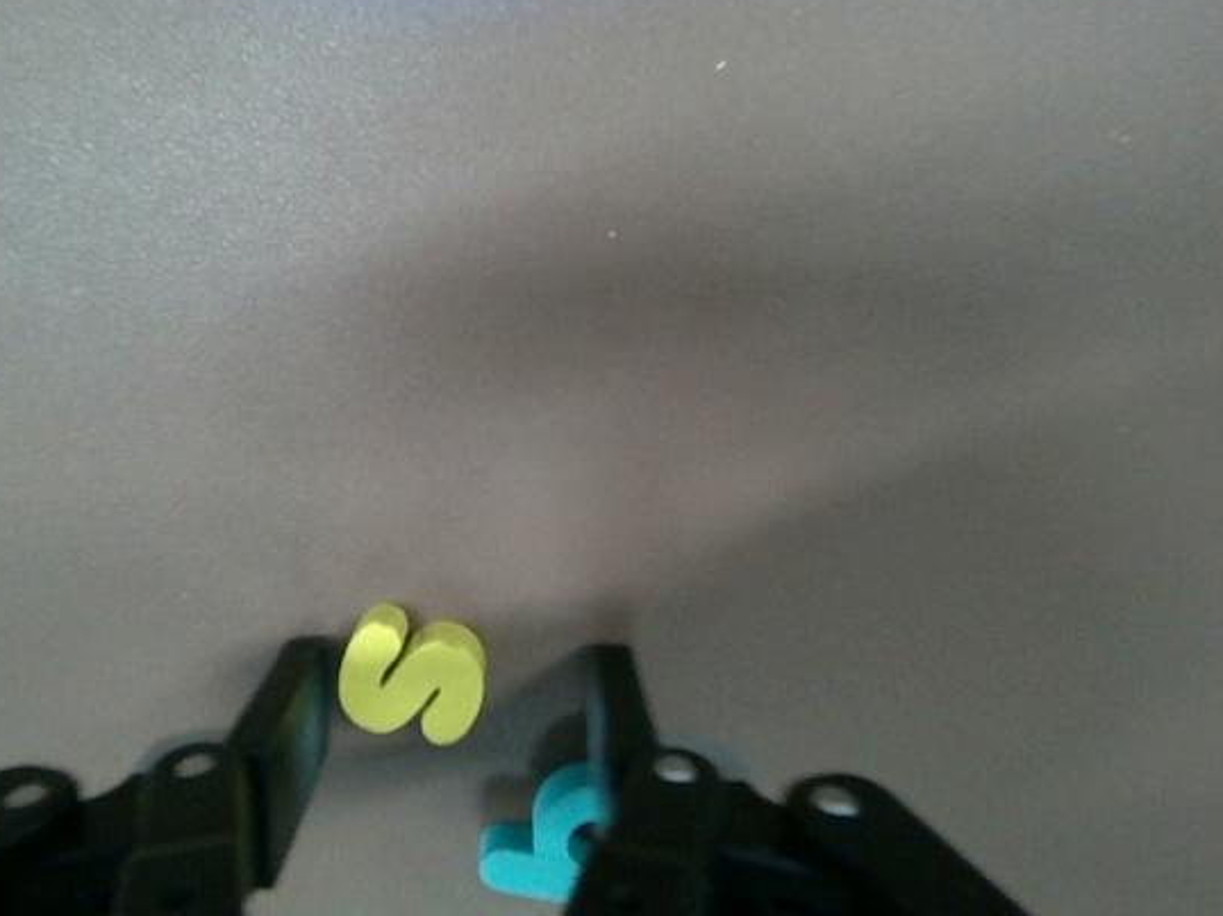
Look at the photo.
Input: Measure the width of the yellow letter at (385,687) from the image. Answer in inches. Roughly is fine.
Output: 1 inch
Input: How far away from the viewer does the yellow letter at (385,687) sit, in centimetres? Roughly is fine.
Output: 15 centimetres
